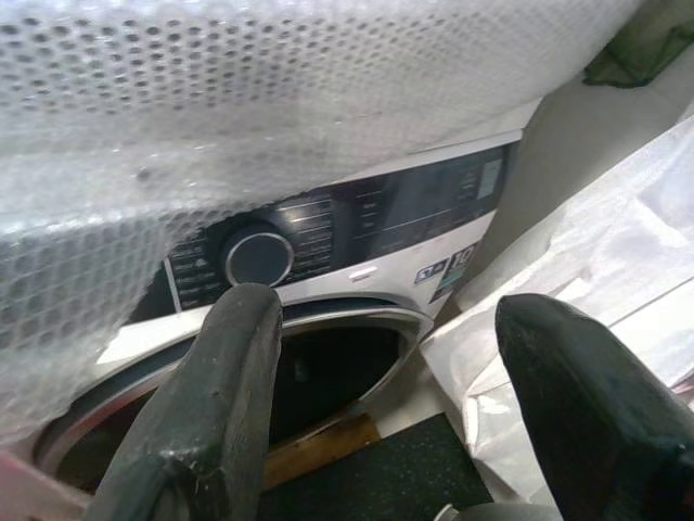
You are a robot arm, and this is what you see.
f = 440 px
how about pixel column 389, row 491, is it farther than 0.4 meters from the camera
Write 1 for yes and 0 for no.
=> 1
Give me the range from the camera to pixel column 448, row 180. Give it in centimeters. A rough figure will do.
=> Pixel column 448, row 180 sits about 39 centimeters away.
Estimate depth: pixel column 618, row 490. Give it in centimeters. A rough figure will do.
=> Its depth is about 6 centimeters.
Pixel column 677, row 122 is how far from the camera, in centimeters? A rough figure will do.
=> Its depth is about 41 centimeters.
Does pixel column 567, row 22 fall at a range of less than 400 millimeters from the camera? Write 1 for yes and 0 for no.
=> 1
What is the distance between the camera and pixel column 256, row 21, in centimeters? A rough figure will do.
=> About 17 centimeters.
